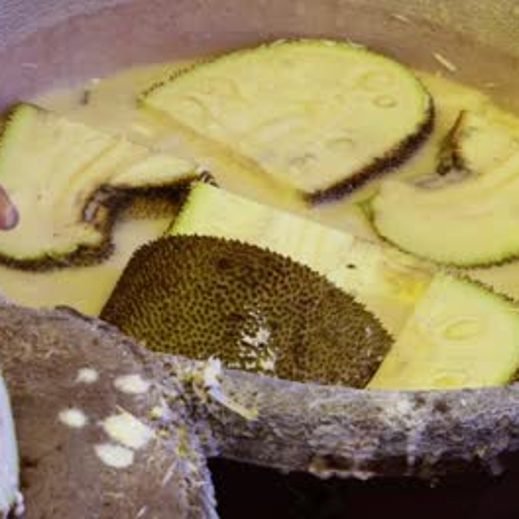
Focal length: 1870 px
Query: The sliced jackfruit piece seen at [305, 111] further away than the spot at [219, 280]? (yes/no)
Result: Yes
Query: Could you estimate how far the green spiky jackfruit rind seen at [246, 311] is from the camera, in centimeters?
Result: 106.5 centimeters
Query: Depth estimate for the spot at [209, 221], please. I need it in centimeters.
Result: 117.4 centimeters
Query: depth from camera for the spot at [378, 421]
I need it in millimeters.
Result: 957 millimeters
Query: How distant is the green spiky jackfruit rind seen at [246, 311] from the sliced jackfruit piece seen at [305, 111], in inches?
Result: 11.5 inches
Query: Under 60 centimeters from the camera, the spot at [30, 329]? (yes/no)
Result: No
